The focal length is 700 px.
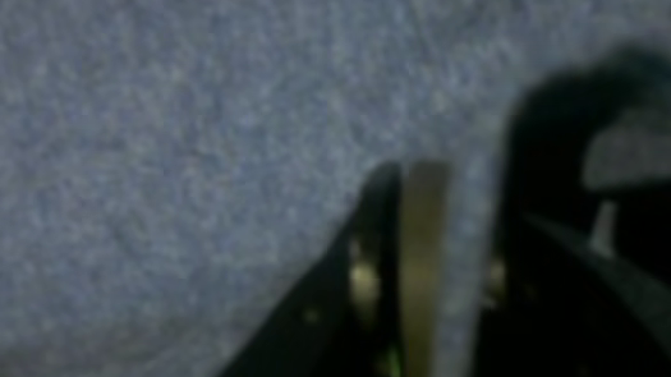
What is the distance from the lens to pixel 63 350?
6.20 inches

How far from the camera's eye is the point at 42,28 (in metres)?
0.162

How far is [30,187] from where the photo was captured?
0.157 metres

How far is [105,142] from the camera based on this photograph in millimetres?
149

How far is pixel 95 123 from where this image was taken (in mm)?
150

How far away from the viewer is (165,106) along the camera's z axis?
0.142 meters

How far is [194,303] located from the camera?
0.471 feet

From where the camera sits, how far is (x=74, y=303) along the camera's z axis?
0.155 metres
